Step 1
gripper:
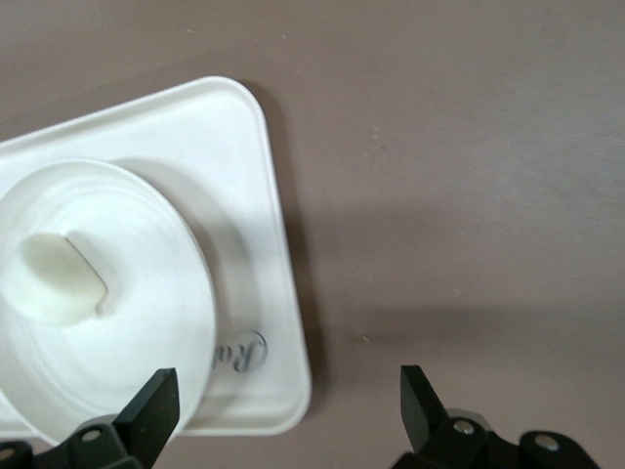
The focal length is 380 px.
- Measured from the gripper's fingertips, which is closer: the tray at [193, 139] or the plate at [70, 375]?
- the tray
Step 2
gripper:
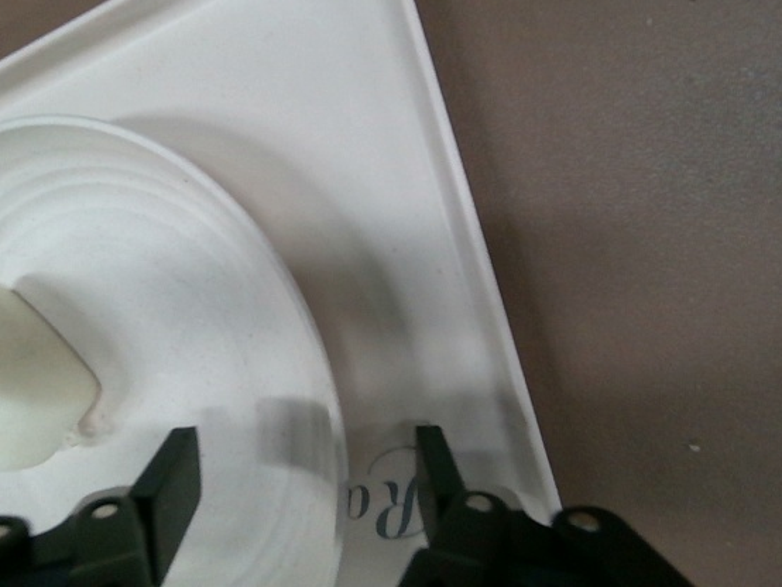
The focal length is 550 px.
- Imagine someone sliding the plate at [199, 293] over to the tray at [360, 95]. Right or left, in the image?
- right
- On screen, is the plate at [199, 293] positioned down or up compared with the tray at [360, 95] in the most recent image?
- down
